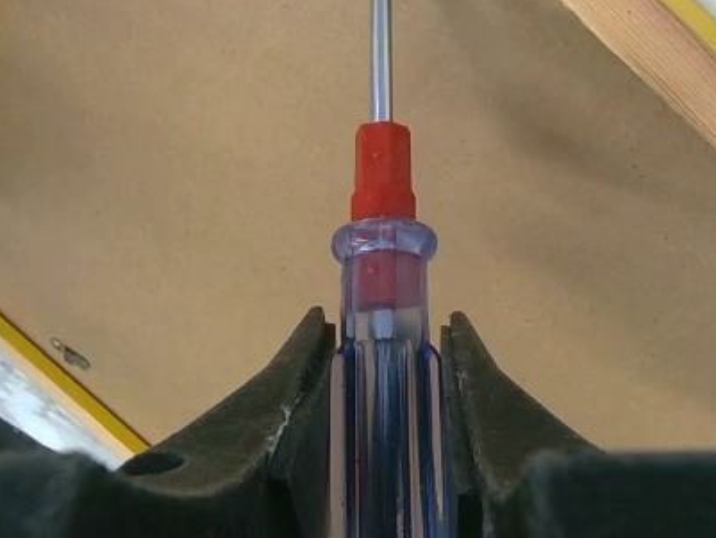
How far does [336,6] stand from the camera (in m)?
0.187

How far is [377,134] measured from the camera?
0.461 feet

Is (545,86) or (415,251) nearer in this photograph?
(415,251)

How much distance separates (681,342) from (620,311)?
0.019 m

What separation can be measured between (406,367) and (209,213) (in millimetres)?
149

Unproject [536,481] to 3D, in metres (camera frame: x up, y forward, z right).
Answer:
(-0.010, 0.033, 0.008)

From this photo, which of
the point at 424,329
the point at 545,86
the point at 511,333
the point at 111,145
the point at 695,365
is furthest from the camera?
the point at 111,145

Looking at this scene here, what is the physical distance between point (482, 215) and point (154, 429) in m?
0.229

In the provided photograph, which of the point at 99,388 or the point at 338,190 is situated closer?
the point at 338,190

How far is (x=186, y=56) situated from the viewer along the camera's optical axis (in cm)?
22.1

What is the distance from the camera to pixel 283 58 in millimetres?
204

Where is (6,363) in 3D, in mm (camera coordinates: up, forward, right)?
(-54, 425, -201)

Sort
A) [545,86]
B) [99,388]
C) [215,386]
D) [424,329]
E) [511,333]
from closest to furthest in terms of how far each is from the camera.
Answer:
1. [424,329]
2. [545,86]
3. [511,333]
4. [215,386]
5. [99,388]

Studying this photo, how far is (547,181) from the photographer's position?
185 millimetres

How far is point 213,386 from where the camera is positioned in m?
0.314

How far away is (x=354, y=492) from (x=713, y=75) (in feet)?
0.372

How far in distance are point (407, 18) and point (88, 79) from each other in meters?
0.126

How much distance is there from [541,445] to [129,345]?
280 mm

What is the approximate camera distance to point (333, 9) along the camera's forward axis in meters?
0.188

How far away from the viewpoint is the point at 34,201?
302 millimetres

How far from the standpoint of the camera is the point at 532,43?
6.57 inches

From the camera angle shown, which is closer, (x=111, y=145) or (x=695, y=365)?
(x=695, y=365)

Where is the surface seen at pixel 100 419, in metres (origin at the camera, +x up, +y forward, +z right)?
(-0.075, 0.368, -0.128)
